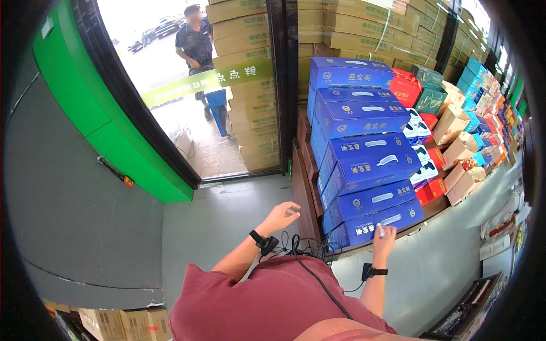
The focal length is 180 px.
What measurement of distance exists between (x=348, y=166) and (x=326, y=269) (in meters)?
0.359

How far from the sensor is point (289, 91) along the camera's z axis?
884 mm

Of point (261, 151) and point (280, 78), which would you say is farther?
point (261, 151)

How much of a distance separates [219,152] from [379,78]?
1.714 metres

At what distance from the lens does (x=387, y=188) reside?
595mm

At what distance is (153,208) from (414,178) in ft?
6.426

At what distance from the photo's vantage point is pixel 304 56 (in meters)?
0.906

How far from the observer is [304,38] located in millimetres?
808

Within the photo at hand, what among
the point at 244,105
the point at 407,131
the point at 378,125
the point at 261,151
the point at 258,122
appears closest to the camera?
the point at 378,125

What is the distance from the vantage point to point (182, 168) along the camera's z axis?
4.331 ft

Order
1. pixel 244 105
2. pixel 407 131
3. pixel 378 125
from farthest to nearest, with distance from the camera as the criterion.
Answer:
pixel 244 105 → pixel 407 131 → pixel 378 125

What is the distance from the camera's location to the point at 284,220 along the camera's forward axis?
0.527m

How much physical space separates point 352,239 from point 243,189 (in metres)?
1.298

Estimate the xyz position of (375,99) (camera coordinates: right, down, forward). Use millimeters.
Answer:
(441, -265, 596)

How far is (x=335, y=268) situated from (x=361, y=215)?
3.496 feet

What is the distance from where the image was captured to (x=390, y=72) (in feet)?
1.853

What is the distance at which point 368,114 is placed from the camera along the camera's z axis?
54.8 centimetres

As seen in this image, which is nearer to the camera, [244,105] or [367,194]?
[367,194]

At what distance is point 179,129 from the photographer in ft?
5.545

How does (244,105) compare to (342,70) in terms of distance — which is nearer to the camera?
(342,70)

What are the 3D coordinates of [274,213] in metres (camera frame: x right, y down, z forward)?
(0.015, 0.161, 0.539)

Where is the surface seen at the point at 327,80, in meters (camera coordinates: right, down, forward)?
(0.234, -0.331, 0.617)

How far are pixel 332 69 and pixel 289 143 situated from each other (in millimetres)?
722
